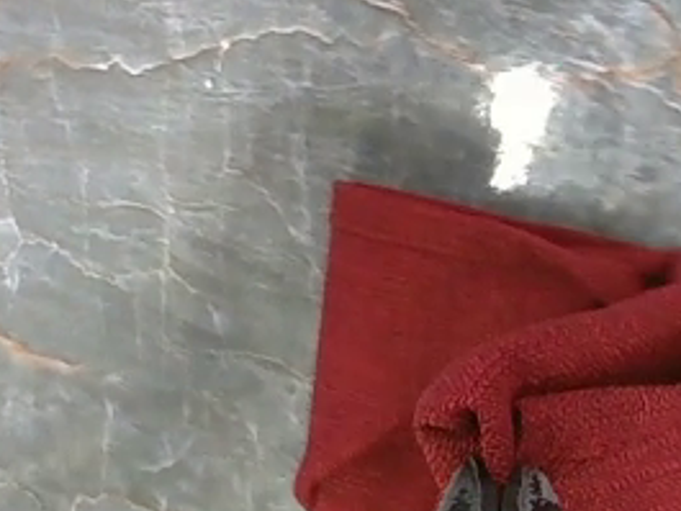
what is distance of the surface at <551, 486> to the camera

130 millimeters

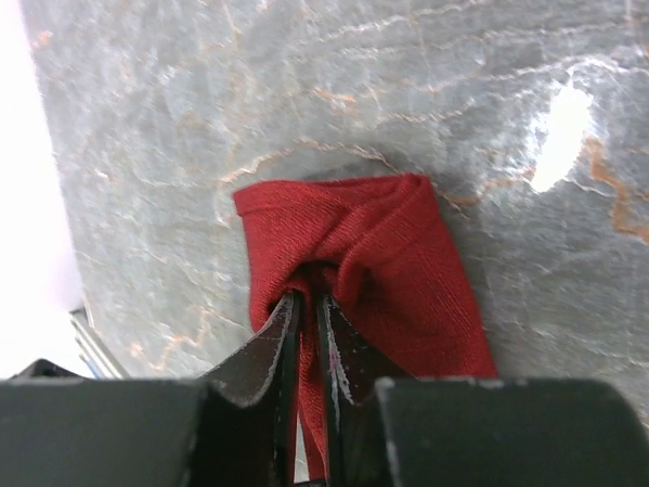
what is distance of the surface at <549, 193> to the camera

108 millimeters

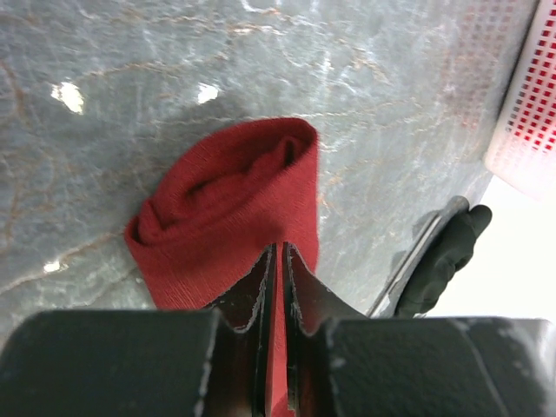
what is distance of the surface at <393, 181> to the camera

299 millimeters

